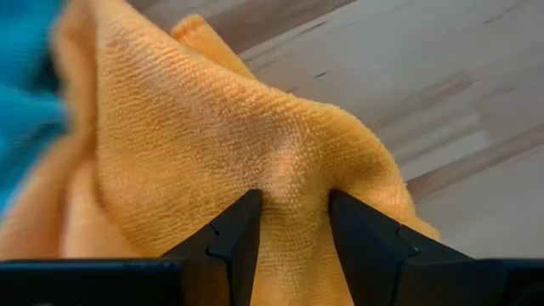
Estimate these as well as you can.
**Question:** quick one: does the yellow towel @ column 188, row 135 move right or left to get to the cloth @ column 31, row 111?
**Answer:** left

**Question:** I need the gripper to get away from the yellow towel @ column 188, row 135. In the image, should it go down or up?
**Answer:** down

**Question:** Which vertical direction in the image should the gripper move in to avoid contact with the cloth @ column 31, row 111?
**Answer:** down

